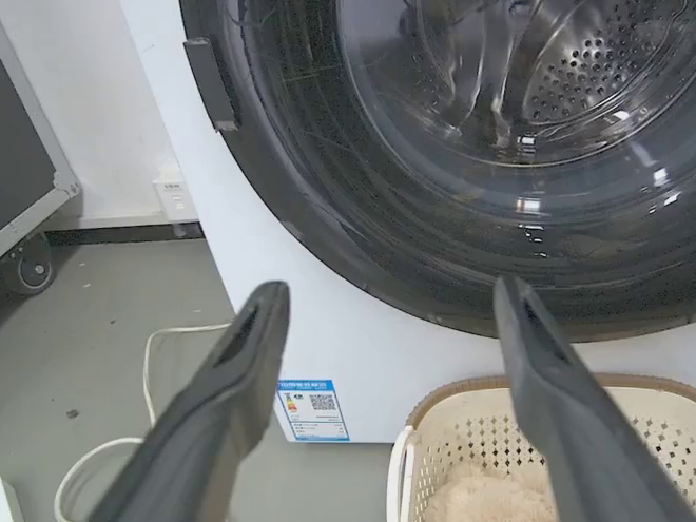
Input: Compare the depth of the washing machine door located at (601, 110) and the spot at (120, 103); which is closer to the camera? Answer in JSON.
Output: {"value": "washing machine door located at (601, 110)"}
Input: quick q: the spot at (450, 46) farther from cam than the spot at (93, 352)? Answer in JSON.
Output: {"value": false}
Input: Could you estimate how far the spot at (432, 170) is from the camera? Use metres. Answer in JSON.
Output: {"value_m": 0.415}
